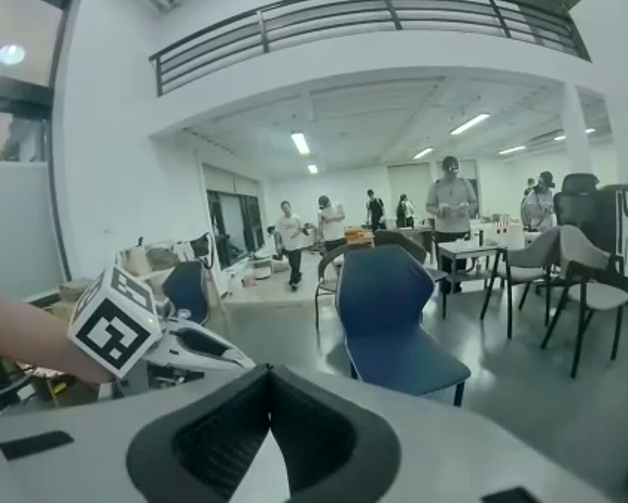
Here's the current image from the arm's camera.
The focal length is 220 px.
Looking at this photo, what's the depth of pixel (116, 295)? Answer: About 0.148 metres.
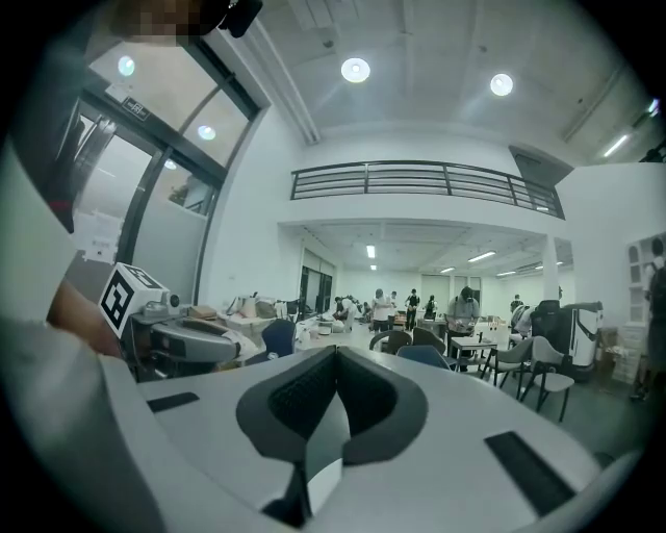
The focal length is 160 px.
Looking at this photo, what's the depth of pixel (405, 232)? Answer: About 3.783 metres.
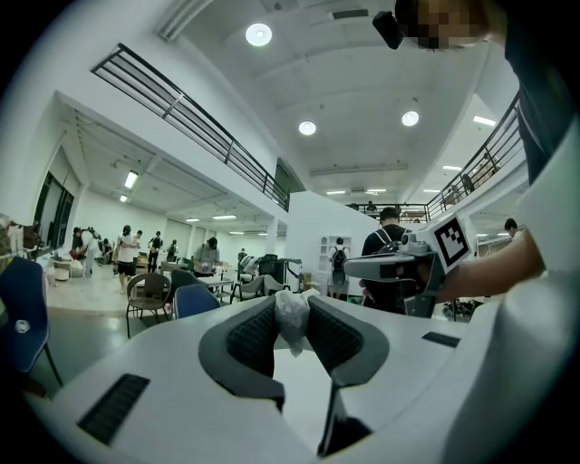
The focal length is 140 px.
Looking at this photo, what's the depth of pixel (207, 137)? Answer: About 2.463 metres.
